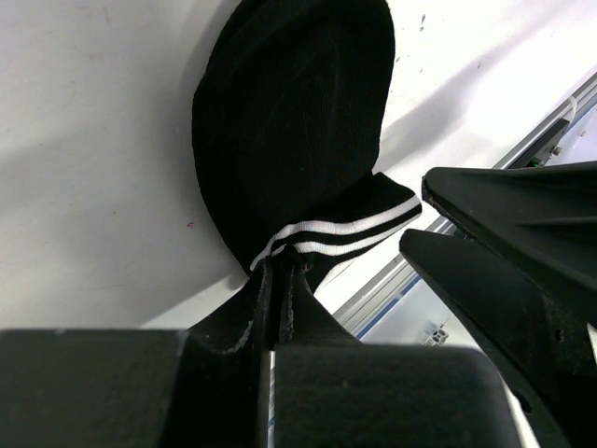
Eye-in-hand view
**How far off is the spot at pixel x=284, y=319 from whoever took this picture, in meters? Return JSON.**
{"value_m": 0.087}

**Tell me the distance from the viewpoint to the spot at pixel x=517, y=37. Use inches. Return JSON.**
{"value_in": 8.2}

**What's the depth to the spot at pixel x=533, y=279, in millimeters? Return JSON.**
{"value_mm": 113}

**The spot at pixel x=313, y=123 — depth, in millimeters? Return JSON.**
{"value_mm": 125}

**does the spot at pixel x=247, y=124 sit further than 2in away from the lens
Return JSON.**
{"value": true}

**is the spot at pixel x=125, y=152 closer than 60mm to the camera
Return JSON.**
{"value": false}

